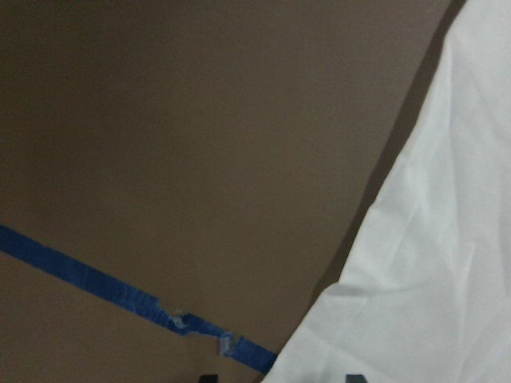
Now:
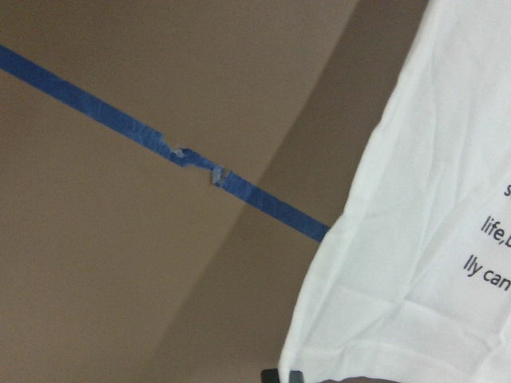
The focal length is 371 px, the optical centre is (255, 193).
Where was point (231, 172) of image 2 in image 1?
[241, 338]
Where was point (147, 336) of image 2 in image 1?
out of view
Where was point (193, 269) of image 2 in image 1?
out of view
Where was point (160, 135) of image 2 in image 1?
[155, 300]
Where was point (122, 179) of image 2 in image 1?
[112, 356]
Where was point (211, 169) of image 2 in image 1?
[217, 336]
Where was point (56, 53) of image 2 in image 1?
[36, 217]
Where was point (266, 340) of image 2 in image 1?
out of view
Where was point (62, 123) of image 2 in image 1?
[42, 294]
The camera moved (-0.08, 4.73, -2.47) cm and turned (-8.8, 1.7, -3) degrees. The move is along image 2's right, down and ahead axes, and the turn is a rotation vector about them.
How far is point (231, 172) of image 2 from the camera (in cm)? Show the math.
In image 1: (241, 338)
Lens distortion: small
Corrected for the turn = (241, 338) rotated by (8.8, -1.7, 3) degrees = (225, 275)
Parallax in y = 275 − 172 = 103 px
Pixels from centre = 275 − 193 = 82 px
Depth = (focal length × move down − pixels from centre × move ahead) / parallax = (371 × 4.73 − 82 × (-2.47)) / 103 = (1754.83 − (-202.54)) / 103 = 1957.37 / 103 = 19.0 cm
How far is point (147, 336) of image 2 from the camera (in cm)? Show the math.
In image 1: out of view, so can't triangulate
Depth ≈ 20.4 cm
